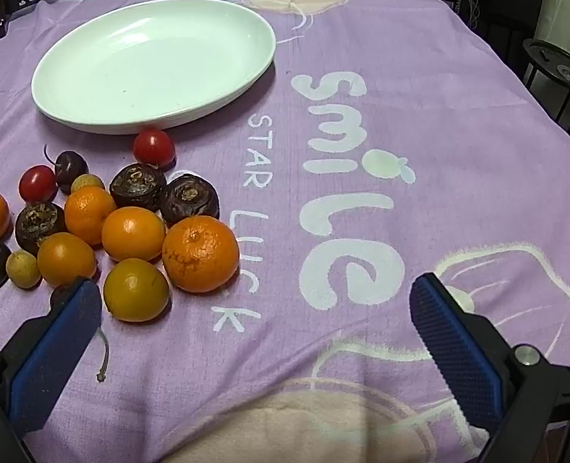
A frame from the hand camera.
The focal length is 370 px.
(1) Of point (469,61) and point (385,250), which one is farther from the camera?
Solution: Point (469,61)
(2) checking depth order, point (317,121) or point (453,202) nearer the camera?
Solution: Point (453,202)
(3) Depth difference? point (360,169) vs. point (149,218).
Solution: 5.8 cm
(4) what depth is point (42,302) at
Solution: 19.7 cm
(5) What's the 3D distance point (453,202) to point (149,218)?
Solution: 21.2 cm
